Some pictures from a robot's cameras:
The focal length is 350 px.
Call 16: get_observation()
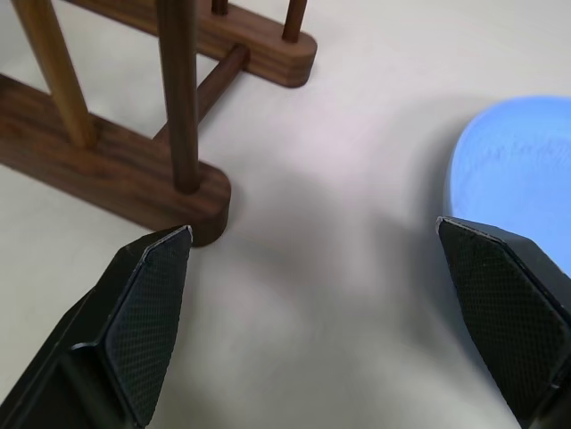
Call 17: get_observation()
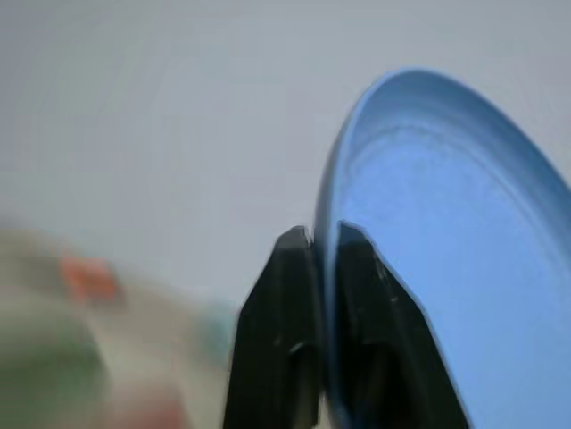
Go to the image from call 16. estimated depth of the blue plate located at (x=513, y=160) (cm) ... 16.9
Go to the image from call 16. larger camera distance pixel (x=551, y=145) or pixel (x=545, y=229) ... pixel (x=551, y=145)
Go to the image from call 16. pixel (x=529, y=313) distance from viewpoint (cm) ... 6.5
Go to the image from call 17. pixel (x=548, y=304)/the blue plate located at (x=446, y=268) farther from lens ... pixel (x=548, y=304)
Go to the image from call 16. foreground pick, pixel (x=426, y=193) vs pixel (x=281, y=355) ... pixel (x=281, y=355)
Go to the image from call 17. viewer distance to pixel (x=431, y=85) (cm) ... 15.6
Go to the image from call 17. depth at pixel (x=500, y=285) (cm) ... 17.1
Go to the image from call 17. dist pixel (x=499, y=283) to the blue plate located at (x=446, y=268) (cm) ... 4.1
